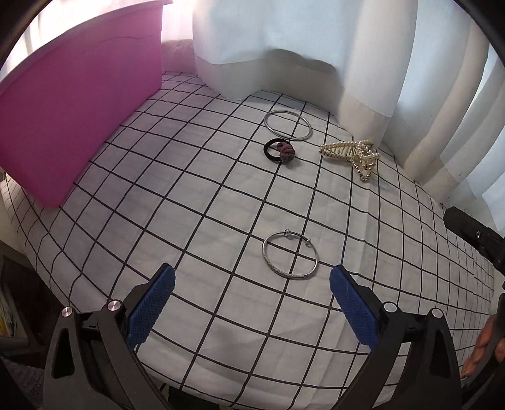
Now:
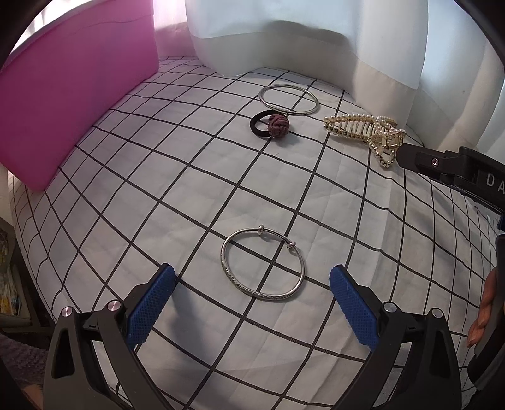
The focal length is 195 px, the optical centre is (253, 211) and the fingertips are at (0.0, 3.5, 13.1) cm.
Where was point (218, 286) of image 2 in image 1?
[263, 274]
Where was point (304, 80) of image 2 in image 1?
[296, 104]
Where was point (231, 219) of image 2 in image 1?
[264, 225]
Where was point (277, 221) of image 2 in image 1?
[295, 225]
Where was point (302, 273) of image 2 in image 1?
[317, 259]
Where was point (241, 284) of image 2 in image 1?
[279, 270]
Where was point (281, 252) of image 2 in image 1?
[301, 246]
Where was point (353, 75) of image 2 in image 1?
[339, 102]
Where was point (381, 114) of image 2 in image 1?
[361, 137]
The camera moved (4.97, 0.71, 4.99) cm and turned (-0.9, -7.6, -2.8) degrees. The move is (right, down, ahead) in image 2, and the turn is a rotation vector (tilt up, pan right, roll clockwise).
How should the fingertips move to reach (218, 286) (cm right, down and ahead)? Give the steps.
Same point in image 1: (263, 274)
Lens distortion: small
Without the rotation = (263, 274) rotated by (0.9, 7.6, 2.8) degrees = (286, 273)
Shift in x = 286 - 218 = 68 px
Pixels from centre = 286 - 253 = 33 px
Depth = (focal length · move right - pixels from centre · move ahead) / shift = (195 · 4.97 - 33 · 4.99) / 68 = (969.15 - 164.67) / 68 = 804.48 / 68 = 11.8 cm
Right of the camera ≈ -2.2 cm
Down from the camera ≈ 4.9 cm
From the fingertips = (right, down, depth) - fingertips = (-2.2, 4.9, 11.8) - (0.0, 3.5, 13.1) = (-2.2, 1.4, -1.3) cm
Between the fingers? maybe
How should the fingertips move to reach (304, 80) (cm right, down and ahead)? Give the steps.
Same point in image 1: (296, 104)
Lens distortion: large, but it mostly cancels out here
Without the rotation = (296, 104) rotated by (0.9, 7.6, 2.8) degrees = (330, 98)
Shift in x = 330 - 304 = 26 px
Pixels from centre = 330 - 253 = 77 px
Depth = (focal length · move right - pixels from centre · move ahead) / shift = (195 · 4.97 - 77 · 4.99) / 26 = (969.15 - 384.23) / 26 = 584.92 / 26 = 22.5 cm
Right of the camera ≈ 7.3 cm
Down from the camera ≈ -18.7 cm
From the fingertips = (right, down, depth) - fingertips = (7.3, -18.7, 22.5) - (0.0, 3.5, 13.1) = (7.3, -22.2, 9.4) cm
Between the fingers? no
